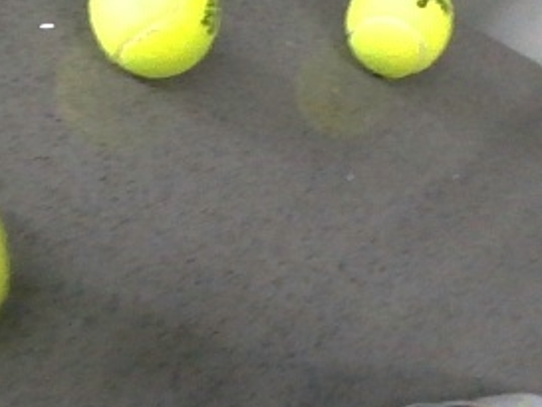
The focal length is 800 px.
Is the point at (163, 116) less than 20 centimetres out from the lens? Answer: No.
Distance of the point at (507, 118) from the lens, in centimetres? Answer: 63.6 centimetres.
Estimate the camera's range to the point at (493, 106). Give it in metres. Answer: 0.637 metres.
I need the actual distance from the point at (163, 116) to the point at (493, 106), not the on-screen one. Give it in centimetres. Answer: 30.7 centimetres.
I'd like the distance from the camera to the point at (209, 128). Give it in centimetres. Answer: 44.7 centimetres.
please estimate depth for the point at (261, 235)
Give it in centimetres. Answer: 41.8 centimetres.
